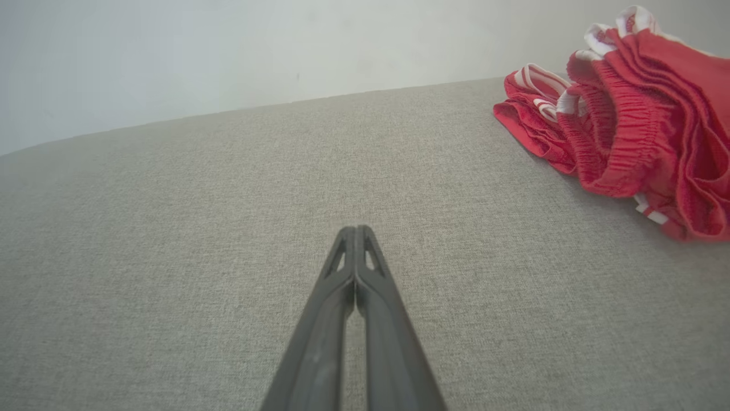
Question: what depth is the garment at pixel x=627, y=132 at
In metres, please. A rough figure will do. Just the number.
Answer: 0.15

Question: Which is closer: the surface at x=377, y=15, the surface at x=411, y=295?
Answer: surface at x=411, y=295

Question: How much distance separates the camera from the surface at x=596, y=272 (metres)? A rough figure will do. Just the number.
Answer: 0.15

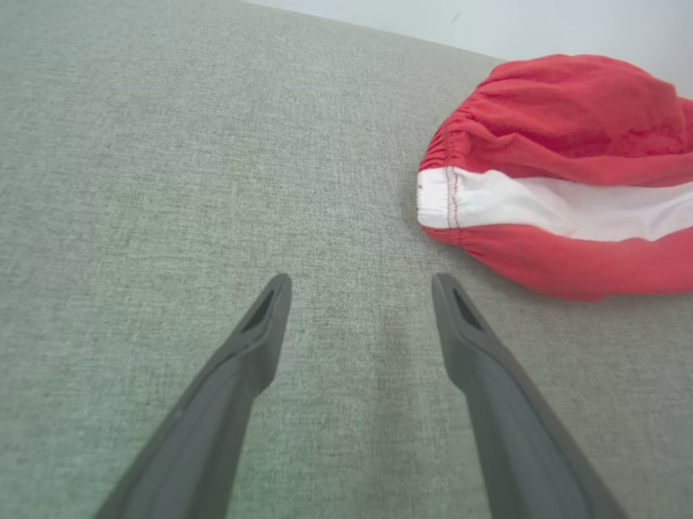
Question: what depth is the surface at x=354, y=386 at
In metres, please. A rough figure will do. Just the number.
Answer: 0.12

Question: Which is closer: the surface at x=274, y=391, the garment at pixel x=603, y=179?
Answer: surface at x=274, y=391

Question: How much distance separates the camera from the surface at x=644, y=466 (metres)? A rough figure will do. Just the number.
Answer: 0.12

